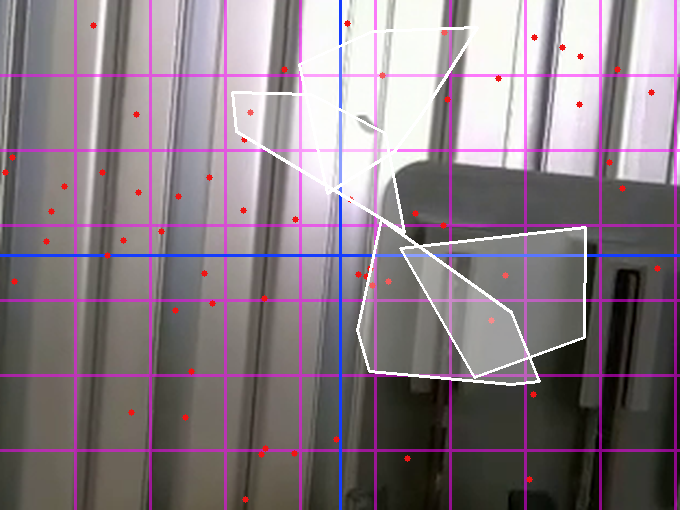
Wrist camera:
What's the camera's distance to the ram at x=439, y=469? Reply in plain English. I'd say 0.199 meters.
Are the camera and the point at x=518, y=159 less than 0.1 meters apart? no
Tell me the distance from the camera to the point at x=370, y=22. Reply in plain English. I'd estimate 0.206 meters.
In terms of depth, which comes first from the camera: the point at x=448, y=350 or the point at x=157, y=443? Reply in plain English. The nearer one is the point at x=448, y=350.
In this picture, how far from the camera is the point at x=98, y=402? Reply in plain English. That's 0.213 meters.
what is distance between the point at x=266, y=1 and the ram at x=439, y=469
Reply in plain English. Roughly 0.118 meters in a straight line.
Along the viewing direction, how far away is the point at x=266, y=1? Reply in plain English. Roughly 0.205 meters.
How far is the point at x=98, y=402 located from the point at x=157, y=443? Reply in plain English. Roughly 0.018 meters.
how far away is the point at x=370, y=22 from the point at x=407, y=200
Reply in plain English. Around 0.044 meters, point to point.
